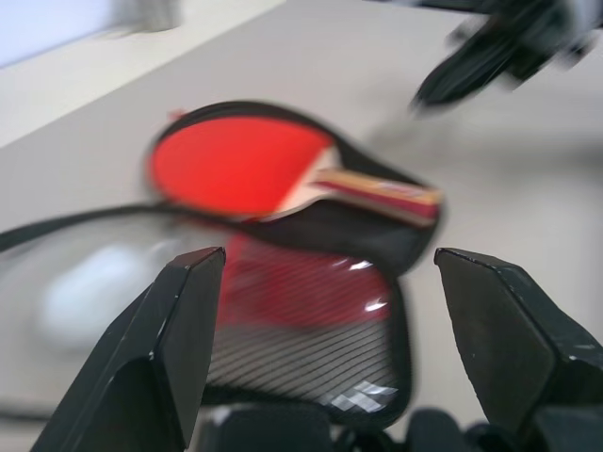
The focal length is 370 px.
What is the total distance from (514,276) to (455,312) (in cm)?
2.3

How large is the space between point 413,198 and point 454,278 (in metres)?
0.181

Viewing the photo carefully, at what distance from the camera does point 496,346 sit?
73 mm

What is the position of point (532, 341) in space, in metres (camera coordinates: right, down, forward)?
(0.040, 0.020, 0.063)

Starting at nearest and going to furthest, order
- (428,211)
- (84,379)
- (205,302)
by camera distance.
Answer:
(84,379), (205,302), (428,211)

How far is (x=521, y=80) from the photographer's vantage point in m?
0.270

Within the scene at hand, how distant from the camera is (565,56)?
0.849ft

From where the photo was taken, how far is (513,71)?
26.7cm

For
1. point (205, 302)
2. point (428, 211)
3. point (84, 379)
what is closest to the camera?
point (84, 379)

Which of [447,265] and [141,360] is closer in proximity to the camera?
[141,360]

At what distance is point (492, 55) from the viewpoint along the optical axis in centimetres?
25.8

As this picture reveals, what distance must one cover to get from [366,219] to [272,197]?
0.236 ft

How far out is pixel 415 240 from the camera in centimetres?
25.8

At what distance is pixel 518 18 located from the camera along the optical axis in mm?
247

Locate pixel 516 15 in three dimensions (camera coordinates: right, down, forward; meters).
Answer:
(0.145, -0.145, 0.247)

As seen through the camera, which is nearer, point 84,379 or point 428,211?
point 84,379

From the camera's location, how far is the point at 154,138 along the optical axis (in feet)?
1.127

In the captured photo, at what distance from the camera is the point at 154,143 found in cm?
33.6

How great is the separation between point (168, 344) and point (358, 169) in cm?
27.3

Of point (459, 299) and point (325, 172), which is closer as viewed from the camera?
point (459, 299)

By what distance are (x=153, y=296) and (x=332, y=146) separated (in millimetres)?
284

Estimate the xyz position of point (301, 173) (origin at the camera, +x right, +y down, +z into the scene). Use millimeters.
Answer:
(-1, -44, 300)

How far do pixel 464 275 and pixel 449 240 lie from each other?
0.189m
